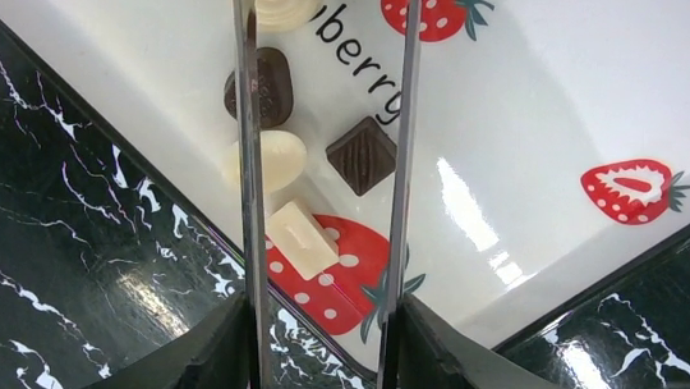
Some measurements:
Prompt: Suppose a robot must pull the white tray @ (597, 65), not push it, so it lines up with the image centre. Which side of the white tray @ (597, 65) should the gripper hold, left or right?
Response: Left.

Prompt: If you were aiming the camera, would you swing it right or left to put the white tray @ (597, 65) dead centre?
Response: Right.

